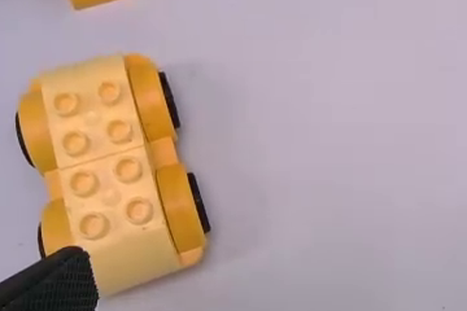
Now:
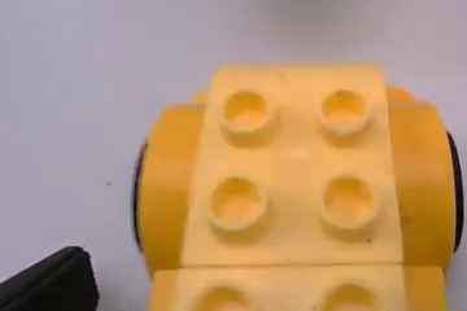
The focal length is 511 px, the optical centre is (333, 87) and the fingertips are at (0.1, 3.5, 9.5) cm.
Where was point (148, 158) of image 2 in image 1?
[22, 126]
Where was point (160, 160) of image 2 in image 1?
[29, 126]
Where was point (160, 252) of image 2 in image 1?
[45, 164]
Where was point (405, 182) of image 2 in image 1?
[143, 107]
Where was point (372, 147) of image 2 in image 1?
[124, 103]
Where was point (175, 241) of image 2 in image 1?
[51, 160]
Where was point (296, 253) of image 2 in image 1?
[102, 153]
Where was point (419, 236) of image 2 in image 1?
[154, 128]
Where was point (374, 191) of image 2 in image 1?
[127, 123]
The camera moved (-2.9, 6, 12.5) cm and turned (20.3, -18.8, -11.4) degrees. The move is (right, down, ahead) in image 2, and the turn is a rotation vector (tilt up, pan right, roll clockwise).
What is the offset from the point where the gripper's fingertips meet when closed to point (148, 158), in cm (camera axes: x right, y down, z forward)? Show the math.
Same point in image 1: (22, 126)
Lens distortion: small
Corrected for the turn = (22, 126) rotated by (-20.3, 18.8, 11.4) degrees = (188, 258)
Parallax in y = 258 - 158 = 100 px
Pixels from centre = 258 - 87 = 171 px
Depth = (focal length × move down - pixels from centre × move ahead) / parallax = (511 × 6 - 171 × 12.5) / 100 = (3066 - 2137.5) / 100 = 928.5 / 100 = 9.3 cm
Right of the camera = (x - centre x) × depth / focal length = (148 - 333) × 9.3 / 511 = -3.4 cm
Down from the camera = (y - centre y) × depth / focal length = (158 - 87) × 9.3 / 511 = 1.3 cm
From the fingertips = (right, down, depth) - fingertips = (-3.4, 1.3, 9.3) - (0.1, 3.5, 9.5) = (-3.5, -2.2, -0.2) cm
If I closed now, would that point be between the fingertips? no
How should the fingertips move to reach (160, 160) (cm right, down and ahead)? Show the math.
Same point in image 1: (29, 126)
Lens distortion: small
Corrected for the turn = (29, 126) rotated by (-20.3, 18.8, 11.4) degrees = (194, 260)
Parallax in y = 260 - 160 = 100 px
Pixels from centre = 260 - 87 = 173 px
Depth = (focal length × move down - pixels from centre × move ahead) / parallax = (511 × 6 - 173 × 12.5) / 100 = (3066 - 2162.5) / 100 = 903.5 / 100 = 9.0 cm
Right of the camera = (x - centre x) × depth / focal length = (160 - 333) × 9.0 / 511 = -3.0 cm
Down from the camera = (y - centre y) × depth / focal length = (160 - 87) × 9.0 / 511 = 1.3 cm
From the fingertips = (right, down, depth) - fingertips = (-3.0, 1.3, 9.0) - (0.1, 3.5, 9.5) = (-3.1, -2.2, -0.5) cm
If I closed now, would that point be between the fingertips? no
